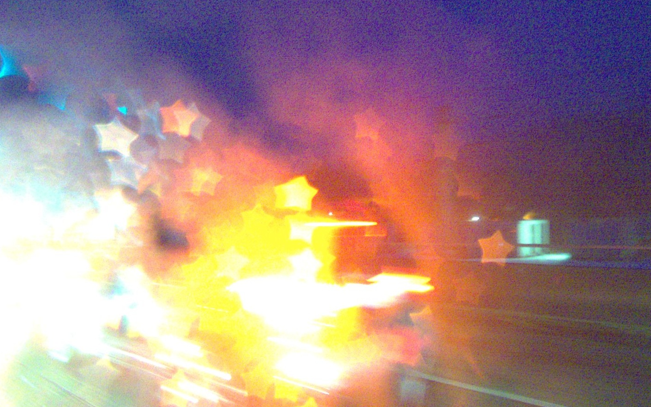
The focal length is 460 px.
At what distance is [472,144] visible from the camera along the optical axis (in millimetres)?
14497

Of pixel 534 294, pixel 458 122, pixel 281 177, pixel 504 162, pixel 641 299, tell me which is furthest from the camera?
pixel 281 177

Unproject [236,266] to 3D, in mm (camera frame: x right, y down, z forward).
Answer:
(-889, 622, 4644)

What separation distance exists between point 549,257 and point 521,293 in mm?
776

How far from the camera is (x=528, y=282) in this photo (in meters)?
7.22

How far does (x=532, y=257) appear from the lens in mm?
7268

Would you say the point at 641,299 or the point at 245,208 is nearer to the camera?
the point at 245,208

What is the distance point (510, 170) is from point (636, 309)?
1638 inches

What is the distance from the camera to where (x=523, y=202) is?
1792 inches

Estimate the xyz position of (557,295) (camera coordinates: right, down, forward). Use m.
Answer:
(3.52, 1.34, 6.91)

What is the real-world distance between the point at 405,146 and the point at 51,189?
6081 cm

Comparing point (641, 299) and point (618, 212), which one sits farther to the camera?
point (618, 212)

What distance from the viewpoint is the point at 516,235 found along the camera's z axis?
117 ft

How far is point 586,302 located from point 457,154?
9.00 m

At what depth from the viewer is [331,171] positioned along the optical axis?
67.1 meters

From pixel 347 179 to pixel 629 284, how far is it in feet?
184

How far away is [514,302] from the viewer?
7243mm

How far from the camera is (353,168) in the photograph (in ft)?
211

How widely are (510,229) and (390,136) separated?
27.5 m

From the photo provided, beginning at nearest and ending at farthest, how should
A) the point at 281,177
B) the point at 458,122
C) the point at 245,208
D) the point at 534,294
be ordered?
the point at 245,208 < the point at 534,294 < the point at 458,122 < the point at 281,177

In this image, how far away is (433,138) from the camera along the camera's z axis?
15259mm

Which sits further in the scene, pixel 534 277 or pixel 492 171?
pixel 492 171

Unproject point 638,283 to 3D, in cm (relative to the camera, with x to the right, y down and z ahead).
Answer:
(430, 106, 627)
